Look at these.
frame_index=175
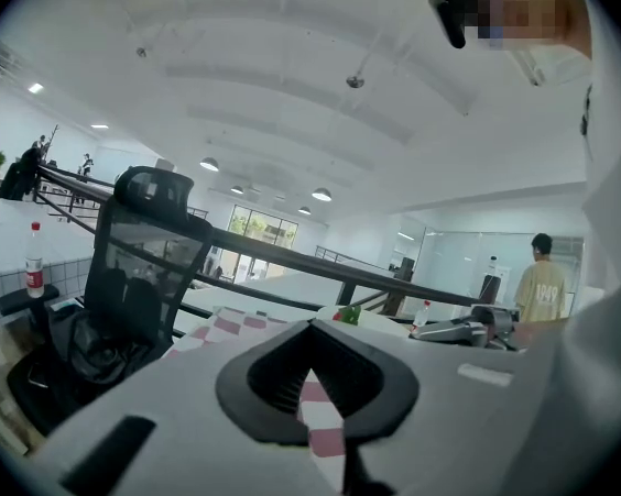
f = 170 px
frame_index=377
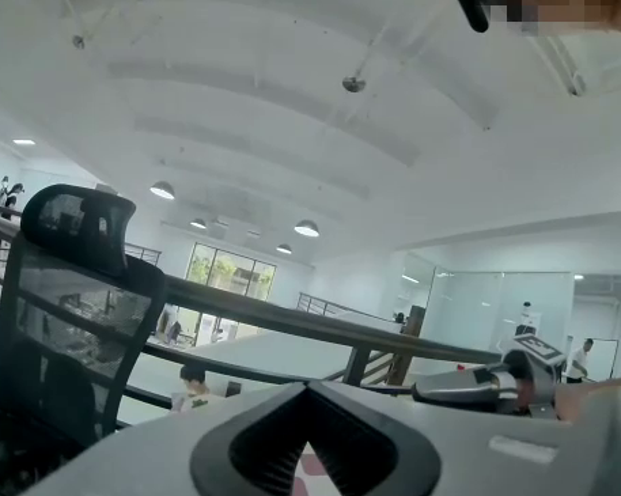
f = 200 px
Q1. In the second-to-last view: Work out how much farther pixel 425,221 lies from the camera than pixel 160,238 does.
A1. 10.4 feet more distance.

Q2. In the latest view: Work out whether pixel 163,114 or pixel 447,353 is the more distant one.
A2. Pixel 163,114, it's more distant.

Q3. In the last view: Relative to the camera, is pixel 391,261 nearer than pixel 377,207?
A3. yes

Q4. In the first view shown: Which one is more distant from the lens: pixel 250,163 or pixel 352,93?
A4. I think pixel 250,163.

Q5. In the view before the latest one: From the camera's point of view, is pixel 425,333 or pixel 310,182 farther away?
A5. Pixel 310,182.

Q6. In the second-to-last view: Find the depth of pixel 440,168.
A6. Somewhere near 7.5 feet.

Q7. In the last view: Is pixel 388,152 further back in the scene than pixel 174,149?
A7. no

